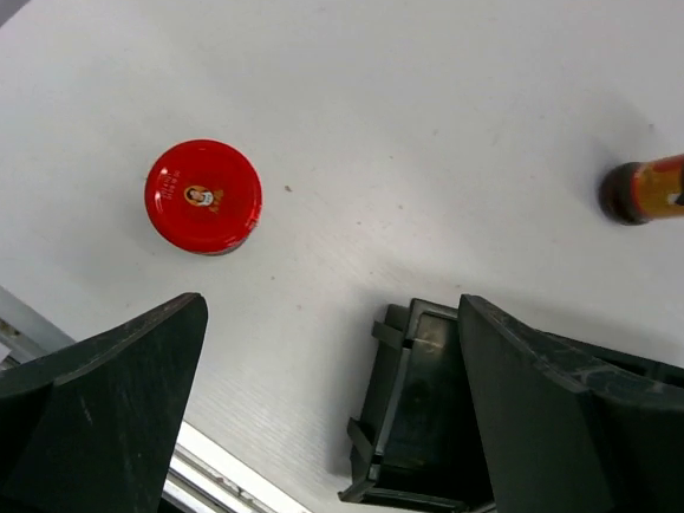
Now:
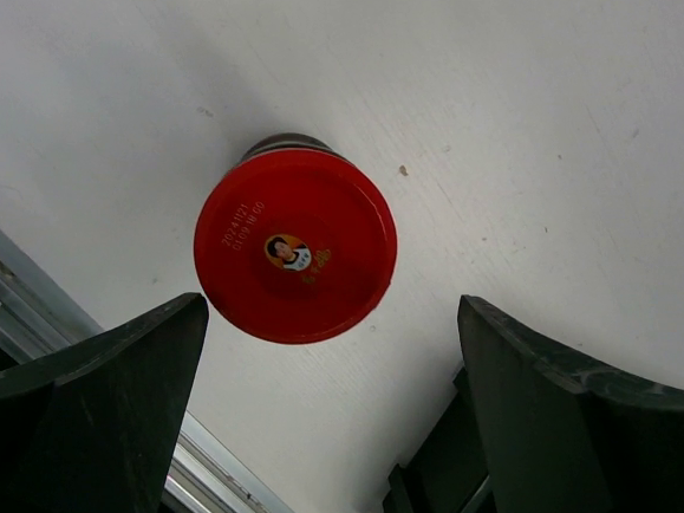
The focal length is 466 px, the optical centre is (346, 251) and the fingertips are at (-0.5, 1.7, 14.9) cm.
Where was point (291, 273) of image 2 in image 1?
[202, 207]
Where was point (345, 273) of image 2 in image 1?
[232, 203]
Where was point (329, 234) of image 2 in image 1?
[221, 182]
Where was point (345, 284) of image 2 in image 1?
[234, 209]
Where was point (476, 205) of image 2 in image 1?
[345, 201]
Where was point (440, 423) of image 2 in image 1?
[372, 371]
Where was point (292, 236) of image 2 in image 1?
[199, 186]
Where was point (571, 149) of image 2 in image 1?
[397, 152]
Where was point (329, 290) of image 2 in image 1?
[226, 214]
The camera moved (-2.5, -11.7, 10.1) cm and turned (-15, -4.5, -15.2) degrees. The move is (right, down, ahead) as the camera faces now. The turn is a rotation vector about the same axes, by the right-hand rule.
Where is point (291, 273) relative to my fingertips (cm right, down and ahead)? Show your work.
Same point in image 1: (202, 207)
Lens distortion: small
Corrected for the turn = (202, 207) rotated by (15, 4.5, 15.2) degrees = (266, 47)
Shift in y = 47 − 273 = -226 px
Pixels from centre = 47 − 251 = -204 px
Depth = (focal length × move down − pixels from centre × move ahead) / shift = (466 × (-11.7) − (-204) × 10.1) / (-226) = (-5452.2 − (-2060.4)) / (-226) = -3391.8 / (-226) = 15.0 cm
Right of the camera = (x − centre x) × depth / focal length = (291 − 346) × 15.0 / 466 = -1.8 cm
Down from the camera = (y − centre y) × depth / focal length = (273 − 251) × 15.0 / 466 = 0.7 cm
From the fingertips = (right, down, depth) − fingertips = (-1.8, 0.7, 15.0) − (-0.5, 1.7, 14.9) = (-1.3, -1.0, 0.1) cm
Between the fingers? maybe
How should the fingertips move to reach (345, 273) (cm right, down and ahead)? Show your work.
Same point in image 1: (232, 203)
Lens distortion: small
Corrected for the turn = (232, 203) rotated by (15, 4.5, 15.2) degrees = (297, 51)
Shift in y = 51 − 273 = -222 px
Pixels from centre = 51 − 251 = -200 px
Depth = (focal length × move down − pixels from centre × move ahead) / shift = (466 × (-11.7) − (-200) × 10.1) / (-222) = (-5452.2 − (-2020)) / (-222) = -3432.2 / (-222) = 15.5 cm
Right of the camera = (x − centre x) × depth / focal length = (345 − 346) × 15.5 / 466 = 0.0 cm
Down from the camera = (y − centre y) × depth / focal length = (273 − 251) × 15.5 / 466 = 0.7 cm
From the fingertips = (right, down, depth) − fingertips = (0.0, 0.7, 15.5) − (-0.5, 1.7, 14.9) = (0.5, -1.0, 0.6) cm
Between the fingers? maybe
